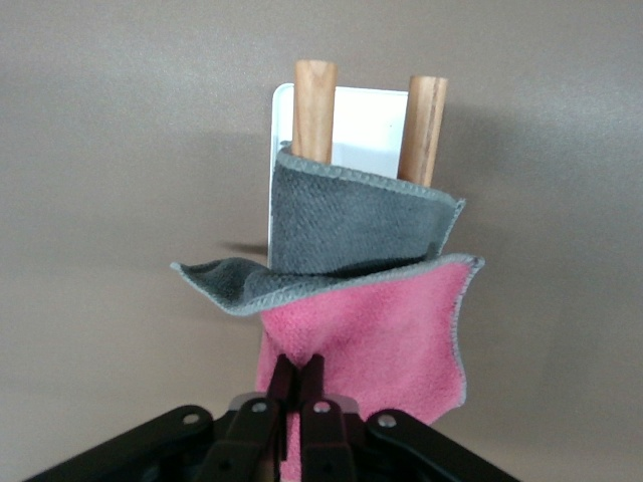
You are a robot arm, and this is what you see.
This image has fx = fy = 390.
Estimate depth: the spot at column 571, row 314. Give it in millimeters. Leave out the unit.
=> 291
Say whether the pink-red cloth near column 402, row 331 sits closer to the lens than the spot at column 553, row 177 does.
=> Yes
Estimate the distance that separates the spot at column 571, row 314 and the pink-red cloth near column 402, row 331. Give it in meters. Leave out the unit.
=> 0.183
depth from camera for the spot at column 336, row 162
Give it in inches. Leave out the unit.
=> 10.2
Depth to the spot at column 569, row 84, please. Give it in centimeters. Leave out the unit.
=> 24.2
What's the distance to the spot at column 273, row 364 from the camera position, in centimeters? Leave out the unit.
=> 16.5
